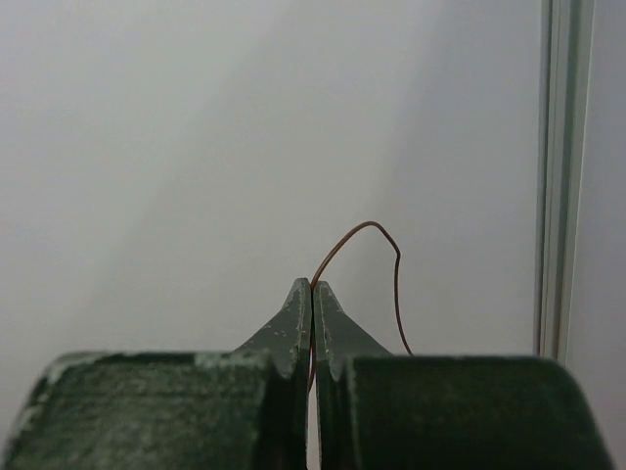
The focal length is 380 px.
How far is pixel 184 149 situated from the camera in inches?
15.92

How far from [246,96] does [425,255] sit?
275 mm

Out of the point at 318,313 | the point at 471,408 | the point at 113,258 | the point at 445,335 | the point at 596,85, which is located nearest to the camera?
the point at 471,408

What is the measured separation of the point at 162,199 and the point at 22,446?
427 mm

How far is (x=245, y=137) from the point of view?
0.402 m

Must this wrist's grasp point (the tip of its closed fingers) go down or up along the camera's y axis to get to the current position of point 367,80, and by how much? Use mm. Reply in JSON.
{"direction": "up", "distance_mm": 179}

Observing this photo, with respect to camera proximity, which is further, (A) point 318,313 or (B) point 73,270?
(B) point 73,270

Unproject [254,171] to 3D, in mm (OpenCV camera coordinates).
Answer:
(-68, -73, 418)

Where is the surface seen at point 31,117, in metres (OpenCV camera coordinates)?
(-0.289, -0.124, 0.383)

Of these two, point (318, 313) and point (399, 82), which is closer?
point (318, 313)

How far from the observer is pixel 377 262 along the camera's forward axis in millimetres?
471

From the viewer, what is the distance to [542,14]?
0.365m

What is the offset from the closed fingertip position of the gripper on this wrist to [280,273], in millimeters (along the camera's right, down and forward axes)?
(-43, 23, 322)

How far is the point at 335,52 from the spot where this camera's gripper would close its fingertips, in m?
0.303

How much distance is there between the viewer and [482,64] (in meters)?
0.382

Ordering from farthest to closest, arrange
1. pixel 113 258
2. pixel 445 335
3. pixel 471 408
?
pixel 445 335, pixel 113 258, pixel 471 408

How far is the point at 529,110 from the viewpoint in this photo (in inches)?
15.81

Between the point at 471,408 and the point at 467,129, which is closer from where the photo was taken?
the point at 471,408

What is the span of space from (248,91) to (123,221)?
20.5 cm

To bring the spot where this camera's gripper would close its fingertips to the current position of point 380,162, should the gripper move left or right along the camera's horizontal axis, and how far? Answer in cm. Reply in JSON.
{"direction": "right", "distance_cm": 7.1}

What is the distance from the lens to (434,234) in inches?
18.06

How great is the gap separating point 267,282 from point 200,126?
197 millimetres

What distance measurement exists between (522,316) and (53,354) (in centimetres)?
63.4

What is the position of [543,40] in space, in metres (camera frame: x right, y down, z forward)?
(0.223, -0.195, 0.373)

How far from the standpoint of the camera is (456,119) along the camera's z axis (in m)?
0.404

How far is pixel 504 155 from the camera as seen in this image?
421mm

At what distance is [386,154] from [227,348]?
324 mm
